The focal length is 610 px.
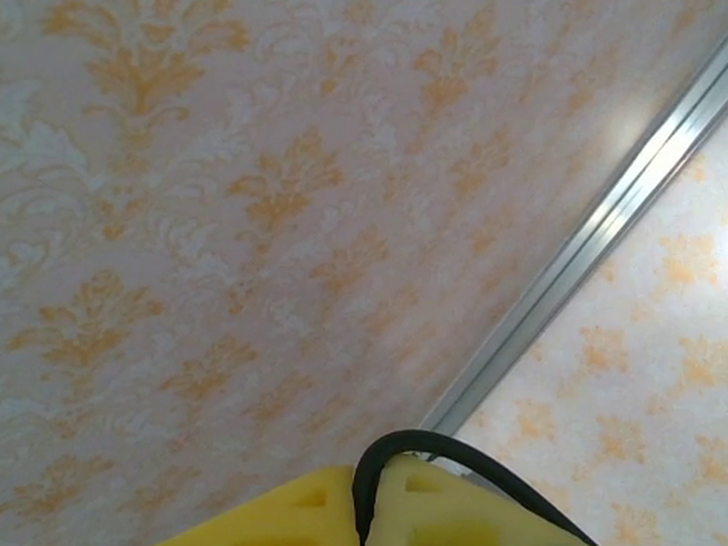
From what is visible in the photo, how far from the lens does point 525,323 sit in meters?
0.632

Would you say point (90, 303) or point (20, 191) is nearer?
point (20, 191)

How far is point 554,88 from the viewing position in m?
0.340

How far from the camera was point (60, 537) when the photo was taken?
1.138 feet

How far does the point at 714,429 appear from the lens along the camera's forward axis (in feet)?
1.803

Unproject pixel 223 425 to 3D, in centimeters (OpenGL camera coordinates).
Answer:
(-8.7, -9.5, -37.9)

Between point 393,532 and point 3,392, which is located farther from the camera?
point 3,392

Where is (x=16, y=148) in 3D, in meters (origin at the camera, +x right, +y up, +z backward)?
(-0.095, 0.034, -0.163)

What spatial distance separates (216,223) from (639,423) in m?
0.516

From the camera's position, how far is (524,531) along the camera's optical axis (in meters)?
0.069

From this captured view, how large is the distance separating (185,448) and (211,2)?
0.907ft

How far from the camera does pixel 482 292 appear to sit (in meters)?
0.526

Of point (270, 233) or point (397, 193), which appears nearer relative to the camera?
point (270, 233)

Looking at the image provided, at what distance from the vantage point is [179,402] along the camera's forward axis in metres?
0.321

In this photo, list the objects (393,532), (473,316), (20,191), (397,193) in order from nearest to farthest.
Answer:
(393,532) → (20,191) → (397,193) → (473,316)

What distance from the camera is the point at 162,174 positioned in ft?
0.666

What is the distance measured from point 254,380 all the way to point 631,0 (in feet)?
0.987

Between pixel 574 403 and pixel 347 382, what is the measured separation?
29.8cm

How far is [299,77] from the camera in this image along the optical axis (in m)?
0.211

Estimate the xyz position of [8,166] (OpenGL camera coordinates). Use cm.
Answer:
(-9.8, 2.9, -16.6)

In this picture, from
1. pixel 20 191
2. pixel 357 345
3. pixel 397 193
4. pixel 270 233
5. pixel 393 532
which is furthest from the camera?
pixel 357 345

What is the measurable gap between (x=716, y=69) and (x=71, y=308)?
483 millimetres

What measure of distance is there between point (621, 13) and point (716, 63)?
0.190 meters
